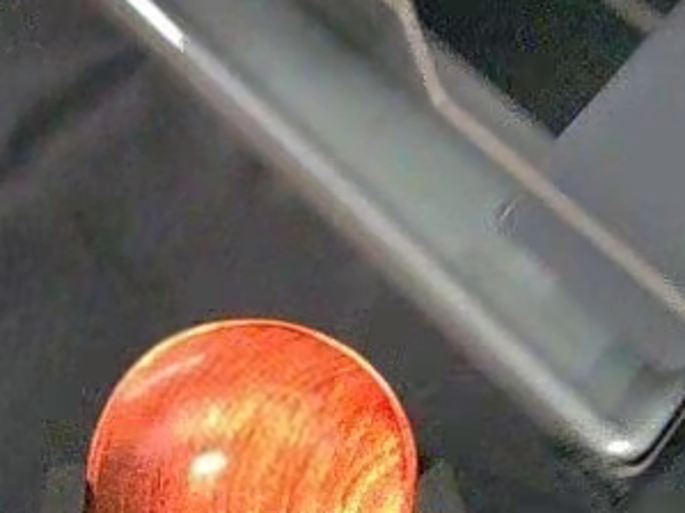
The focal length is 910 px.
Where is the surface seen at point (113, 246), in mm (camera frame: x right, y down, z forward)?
(-69, -3, 266)

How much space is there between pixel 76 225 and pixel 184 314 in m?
0.043

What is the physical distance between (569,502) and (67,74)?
198 mm

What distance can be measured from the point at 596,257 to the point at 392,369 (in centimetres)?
7.1

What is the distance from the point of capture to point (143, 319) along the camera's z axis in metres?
0.260

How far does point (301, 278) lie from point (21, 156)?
95mm

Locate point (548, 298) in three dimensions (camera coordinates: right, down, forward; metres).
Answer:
(0.058, 0.012, 0.277)

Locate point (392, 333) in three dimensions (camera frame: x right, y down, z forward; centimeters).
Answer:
(1.4, 2.2, 27.6)

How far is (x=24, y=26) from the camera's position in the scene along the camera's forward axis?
286 mm

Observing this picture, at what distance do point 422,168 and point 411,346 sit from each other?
5.5cm

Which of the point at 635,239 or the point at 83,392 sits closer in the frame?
the point at 635,239

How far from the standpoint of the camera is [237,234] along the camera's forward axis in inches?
10.83

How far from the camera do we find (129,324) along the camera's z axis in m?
0.259

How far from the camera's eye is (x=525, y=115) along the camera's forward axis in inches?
12.30

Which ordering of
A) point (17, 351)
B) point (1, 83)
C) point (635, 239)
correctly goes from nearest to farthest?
1. point (635, 239)
2. point (17, 351)
3. point (1, 83)

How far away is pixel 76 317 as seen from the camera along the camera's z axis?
0.839ft

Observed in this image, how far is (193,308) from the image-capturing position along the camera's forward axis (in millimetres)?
265

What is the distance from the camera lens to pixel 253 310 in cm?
26.9

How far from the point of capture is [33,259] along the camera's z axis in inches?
10.17

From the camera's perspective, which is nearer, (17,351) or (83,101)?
(17,351)

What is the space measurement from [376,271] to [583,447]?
7.4 cm

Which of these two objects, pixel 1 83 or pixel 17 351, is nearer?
pixel 17 351

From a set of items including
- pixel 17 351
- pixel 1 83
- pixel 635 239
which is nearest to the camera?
pixel 635 239
